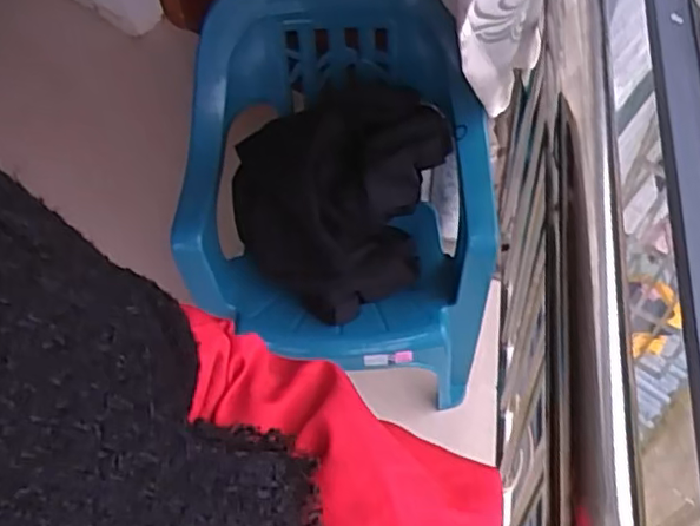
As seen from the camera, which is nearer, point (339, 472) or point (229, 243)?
point (339, 472)

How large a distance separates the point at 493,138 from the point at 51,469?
46.33 inches

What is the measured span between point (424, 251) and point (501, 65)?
43.6cm

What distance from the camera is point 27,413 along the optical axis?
215 mm

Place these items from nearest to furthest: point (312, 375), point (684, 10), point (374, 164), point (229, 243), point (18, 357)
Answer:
point (18, 357) < point (312, 375) < point (684, 10) < point (374, 164) < point (229, 243)

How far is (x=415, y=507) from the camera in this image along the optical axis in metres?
0.322

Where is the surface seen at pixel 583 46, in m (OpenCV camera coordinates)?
(0.213, -0.197, 0.663)

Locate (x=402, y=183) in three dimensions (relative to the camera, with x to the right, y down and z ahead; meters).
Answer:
(0.082, -0.125, 1.145)

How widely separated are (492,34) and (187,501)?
713 mm

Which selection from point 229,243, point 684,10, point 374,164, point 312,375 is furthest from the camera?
point 229,243

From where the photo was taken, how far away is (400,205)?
1.147 meters

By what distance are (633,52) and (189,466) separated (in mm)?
1579

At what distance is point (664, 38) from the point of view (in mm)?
653

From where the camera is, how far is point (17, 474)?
208 mm

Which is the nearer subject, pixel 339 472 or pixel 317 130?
pixel 339 472

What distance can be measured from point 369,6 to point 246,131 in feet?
0.930

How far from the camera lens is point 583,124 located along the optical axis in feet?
2.082

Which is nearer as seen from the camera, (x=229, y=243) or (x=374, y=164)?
(x=374, y=164)

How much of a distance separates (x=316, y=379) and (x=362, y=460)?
7.4cm

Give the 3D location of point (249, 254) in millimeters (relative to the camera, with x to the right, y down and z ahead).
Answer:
(-170, -15, 1233)

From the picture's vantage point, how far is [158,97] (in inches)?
81.05

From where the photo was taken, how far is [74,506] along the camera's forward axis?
0.216 m

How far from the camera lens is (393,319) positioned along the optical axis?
121.4 cm
